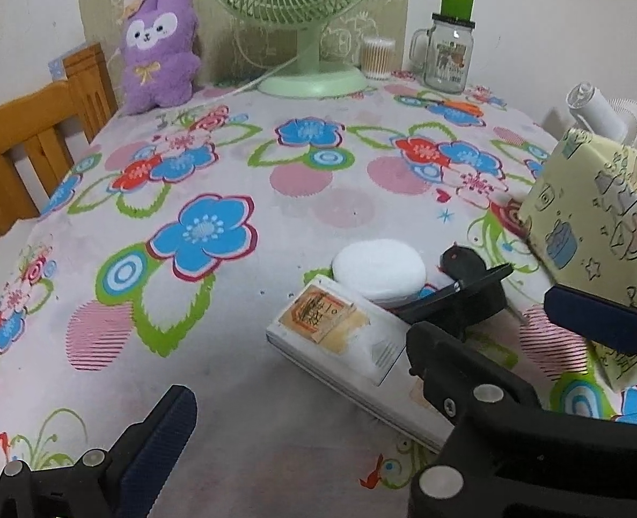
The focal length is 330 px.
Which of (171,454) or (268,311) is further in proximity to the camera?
(268,311)

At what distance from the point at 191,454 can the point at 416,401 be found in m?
0.108

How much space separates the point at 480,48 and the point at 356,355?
0.725 metres

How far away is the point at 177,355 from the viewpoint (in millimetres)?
165

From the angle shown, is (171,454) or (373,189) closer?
(171,454)

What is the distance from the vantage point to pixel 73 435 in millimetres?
127

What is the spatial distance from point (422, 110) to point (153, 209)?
0.359 meters

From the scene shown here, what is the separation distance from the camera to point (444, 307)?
0.506ft

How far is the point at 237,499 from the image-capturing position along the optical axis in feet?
0.375

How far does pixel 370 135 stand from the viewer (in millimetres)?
340

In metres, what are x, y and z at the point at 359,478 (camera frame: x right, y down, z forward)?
(0.018, 0.096, 0.122)

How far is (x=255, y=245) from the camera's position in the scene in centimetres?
22.2

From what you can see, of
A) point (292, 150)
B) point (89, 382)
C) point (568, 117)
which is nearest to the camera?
point (89, 382)

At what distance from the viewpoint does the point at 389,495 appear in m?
0.115

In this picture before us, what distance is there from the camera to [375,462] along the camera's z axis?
0.416ft

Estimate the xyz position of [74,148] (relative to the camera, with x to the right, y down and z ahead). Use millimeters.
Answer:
(-509, -247, 525)

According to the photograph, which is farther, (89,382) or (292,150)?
(292,150)

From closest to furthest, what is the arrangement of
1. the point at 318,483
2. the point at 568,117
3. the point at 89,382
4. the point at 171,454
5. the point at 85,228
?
1. the point at 171,454
2. the point at 318,483
3. the point at 89,382
4. the point at 85,228
5. the point at 568,117

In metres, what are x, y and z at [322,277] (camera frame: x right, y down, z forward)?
(0.002, 0.010, 0.175)

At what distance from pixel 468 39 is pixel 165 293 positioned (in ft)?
1.837

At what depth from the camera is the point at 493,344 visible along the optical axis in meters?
0.166

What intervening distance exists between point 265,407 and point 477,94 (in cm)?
61.3

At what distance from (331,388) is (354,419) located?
20 mm
